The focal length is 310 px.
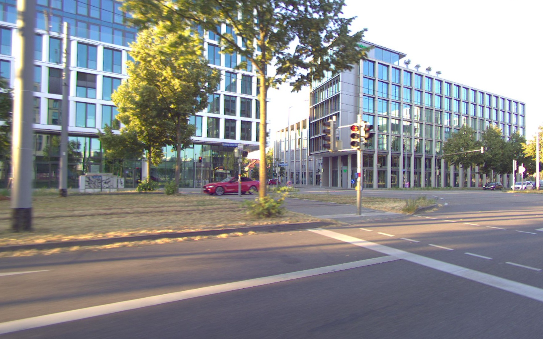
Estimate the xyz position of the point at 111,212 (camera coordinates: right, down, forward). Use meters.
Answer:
(-5.16, 1.33, 9.82)

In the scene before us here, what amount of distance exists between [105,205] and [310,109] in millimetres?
64211

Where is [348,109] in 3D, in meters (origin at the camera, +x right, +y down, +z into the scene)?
(14.69, -11.03, 59.35)

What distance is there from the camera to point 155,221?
303 inches

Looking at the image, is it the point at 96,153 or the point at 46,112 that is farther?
the point at 96,153

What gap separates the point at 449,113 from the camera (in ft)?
248

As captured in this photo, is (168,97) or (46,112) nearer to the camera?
(168,97)

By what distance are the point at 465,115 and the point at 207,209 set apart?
8701cm

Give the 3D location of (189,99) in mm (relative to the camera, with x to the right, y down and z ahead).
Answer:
(-4719, -3883, 17664)

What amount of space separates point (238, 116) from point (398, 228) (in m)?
40.0

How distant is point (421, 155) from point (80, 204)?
2789 inches

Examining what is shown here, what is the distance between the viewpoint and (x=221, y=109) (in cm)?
4500

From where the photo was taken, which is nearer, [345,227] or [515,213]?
[345,227]

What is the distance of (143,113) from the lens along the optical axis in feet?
61.1

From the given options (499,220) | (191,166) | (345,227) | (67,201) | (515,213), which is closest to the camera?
(345,227)

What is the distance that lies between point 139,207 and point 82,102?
32844mm

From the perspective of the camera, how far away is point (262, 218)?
843 centimetres

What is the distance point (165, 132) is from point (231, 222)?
78.7ft

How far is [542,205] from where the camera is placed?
15.2m

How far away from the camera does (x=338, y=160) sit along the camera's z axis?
67136mm

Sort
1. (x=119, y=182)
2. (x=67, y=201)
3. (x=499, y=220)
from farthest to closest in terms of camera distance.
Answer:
(x=119, y=182) > (x=67, y=201) > (x=499, y=220)

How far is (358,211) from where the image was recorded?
11.1 meters

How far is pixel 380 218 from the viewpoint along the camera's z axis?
32.8ft
